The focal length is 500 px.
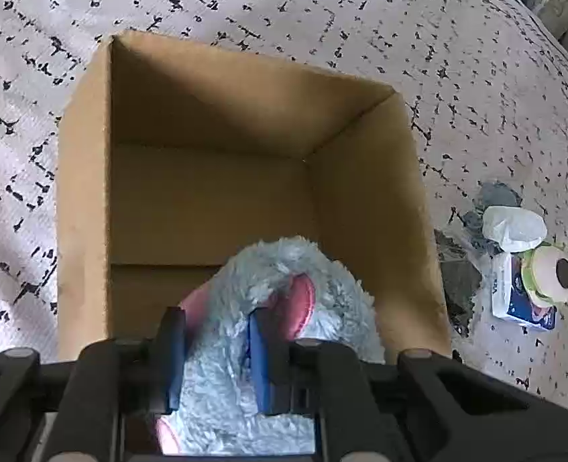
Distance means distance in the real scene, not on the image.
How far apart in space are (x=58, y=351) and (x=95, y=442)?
175 mm

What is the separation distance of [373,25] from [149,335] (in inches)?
13.44

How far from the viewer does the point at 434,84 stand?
44.4cm

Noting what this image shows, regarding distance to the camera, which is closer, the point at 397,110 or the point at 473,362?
the point at 397,110

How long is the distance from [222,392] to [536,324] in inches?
13.05

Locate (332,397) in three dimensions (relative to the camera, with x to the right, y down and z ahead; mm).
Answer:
(9, 29, 82)

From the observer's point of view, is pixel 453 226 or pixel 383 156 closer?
pixel 383 156

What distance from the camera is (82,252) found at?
0.592 ft

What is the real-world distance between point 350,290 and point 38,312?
0.515ft

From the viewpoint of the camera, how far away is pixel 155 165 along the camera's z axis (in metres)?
0.27

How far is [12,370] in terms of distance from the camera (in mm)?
81

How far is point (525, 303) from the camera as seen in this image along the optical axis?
0.37 m

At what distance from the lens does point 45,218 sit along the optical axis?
0.797 ft

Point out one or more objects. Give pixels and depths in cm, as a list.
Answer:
- fluffy grey-blue plush toy [292,282]: 15.5 cm
- green-rimmed round toy [549,273]: 35.7 cm
- open cardboard box [366,190]: 27.8 cm

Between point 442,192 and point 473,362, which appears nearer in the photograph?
point 473,362

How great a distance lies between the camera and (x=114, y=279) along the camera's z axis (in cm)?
24.6

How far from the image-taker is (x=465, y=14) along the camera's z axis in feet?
1.75

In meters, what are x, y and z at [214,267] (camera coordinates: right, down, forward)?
(-0.039, 0.021, 0.277)
